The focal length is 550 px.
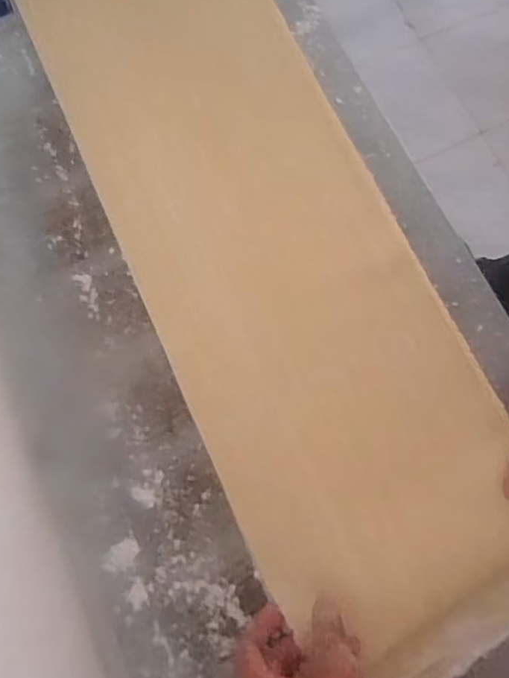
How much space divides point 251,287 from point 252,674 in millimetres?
259

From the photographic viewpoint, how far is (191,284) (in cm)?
47.4

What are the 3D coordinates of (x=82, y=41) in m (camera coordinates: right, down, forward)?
(-0.166, -0.283, 0.477)

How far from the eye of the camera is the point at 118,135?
0.480 meters

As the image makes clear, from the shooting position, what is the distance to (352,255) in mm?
480

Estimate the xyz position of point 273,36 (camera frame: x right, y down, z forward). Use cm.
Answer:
(1.8, -29.2, 48.3)

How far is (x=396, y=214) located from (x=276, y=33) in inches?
8.33

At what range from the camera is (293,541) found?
0.454 meters

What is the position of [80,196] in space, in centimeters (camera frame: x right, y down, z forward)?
(-15.5, -12.8, 47.4)

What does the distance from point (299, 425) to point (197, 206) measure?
0.203 m

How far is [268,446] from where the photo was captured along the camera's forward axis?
1.540 ft

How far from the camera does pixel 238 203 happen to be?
48.6 centimetres

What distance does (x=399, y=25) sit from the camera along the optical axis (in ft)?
4.441

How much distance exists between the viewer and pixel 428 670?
1.503ft

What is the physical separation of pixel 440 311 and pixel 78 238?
1.041 ft

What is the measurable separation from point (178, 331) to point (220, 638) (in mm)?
220

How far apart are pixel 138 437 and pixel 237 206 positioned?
0.684ft

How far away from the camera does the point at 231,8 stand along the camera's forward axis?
0.485m
